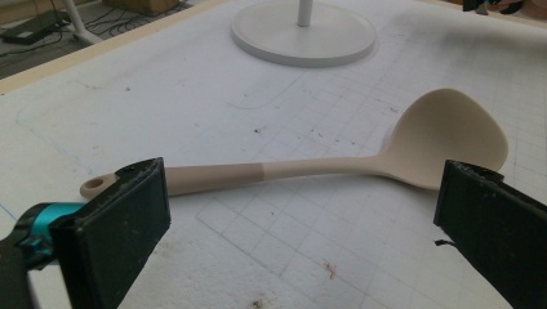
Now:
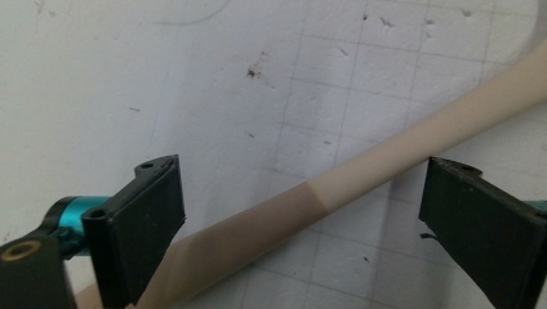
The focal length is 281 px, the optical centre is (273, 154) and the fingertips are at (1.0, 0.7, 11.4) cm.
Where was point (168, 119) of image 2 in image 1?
[210, 132]
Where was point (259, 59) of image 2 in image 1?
[262, 128]
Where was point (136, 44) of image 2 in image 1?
[212, 105]
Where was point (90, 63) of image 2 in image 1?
[188, 104]
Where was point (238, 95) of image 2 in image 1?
[245, 135]
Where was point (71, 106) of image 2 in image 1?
[168, 114]
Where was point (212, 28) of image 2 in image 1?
[248, 112]
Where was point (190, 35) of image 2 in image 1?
[237, 111]
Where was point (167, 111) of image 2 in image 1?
[211, 130]
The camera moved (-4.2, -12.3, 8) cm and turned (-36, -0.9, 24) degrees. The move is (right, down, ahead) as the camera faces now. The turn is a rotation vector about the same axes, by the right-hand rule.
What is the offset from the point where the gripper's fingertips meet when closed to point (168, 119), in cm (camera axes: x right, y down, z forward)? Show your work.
Match in image 1: (210, 132)
Lens distortion: small
With the camera's turn undone = (210, 132) rotated by (36, 0.9, -24) degrees = (151, -38)
Parallax in y = -38 - 119 = -157 px
Pixels from centre = -38 - 154 = -192 px
Depth = (focal length · move down - pixels from centre · move ahead) / parallax = (281 · (-12.3) - (-192) · 8) / (-157) = (-3456.3 - (-1536)) / (-157) = -1920.3 / (-157) = 12.2 cm
Right of the camera = (x - centre x) · depth / focal length = (168 - 273) · 12.2 / 281 = -4.6 cm
Down from the camera = (y - centre y) · depth / focal length = (119 - 154) · 12.2 / 281 = -1.5 cm
From the fingertips = (right, down, depth) - fingertips = (-4.6, -1.5, 12.2) - (1.0, 0.7, 11.4) = (-5.6, -2.2, 0.8) cm
Is that point where the fingertips would close? no
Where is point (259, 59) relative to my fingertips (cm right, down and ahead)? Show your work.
Match in image 1: (262, 128)
Lens distortion: small
With the camera's turn undone = (262, 128) rotated by (36, 0.9, -24) degrees = (206, -76)
Parallax in y = -76 - 59 = -135 px
Pixels from centre = -76 - 154 = -230 px
Depth = (focal length · move down - pixels from centre · move ahead) / parallax = (281 · (-12.3) - (-230) · 8) / (-135) = (-3456.3 - (-1840)) / (-135) = -1616.3 / (-135) = 12.0 cm
Right of the camera = (x - centre x) · depth / focal length = (259 - 273) · 12.0 / 281 = -0.6 cm
Down from the camera = (y - centre y) · depth / focal length = (59 - 154) · 12.0 / 281 = -4.1 cm
From the fingertips = (right, down, depth) - fingertips = (-0.6, -4.1, 12.0) - (1.0, 0.7, 11.4) = (-1.6, -4.8, 0.6) cm
Is that point where the fingertips would close? no
